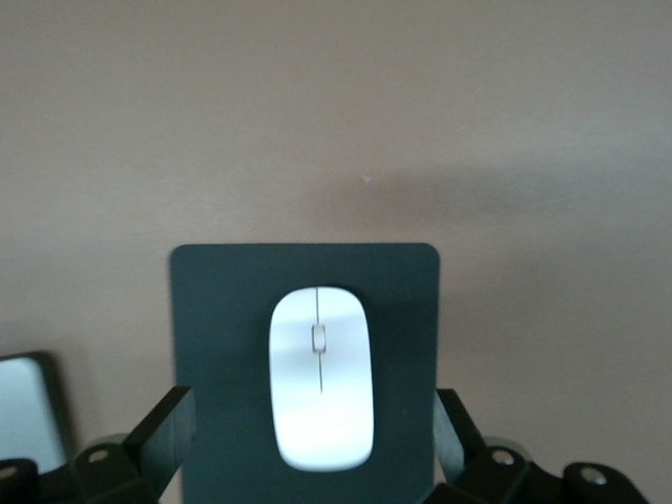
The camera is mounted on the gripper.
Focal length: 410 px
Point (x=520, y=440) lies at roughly 263 millimeters from the camera.
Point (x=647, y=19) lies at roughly 237 millimeters from the camera.
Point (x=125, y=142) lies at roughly 236 millimeters from the camera.
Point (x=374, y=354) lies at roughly 253 millimeters from the camera.
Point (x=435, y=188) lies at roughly 244 millimeters from the camera.
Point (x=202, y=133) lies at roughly 237 millimeters from the camera.
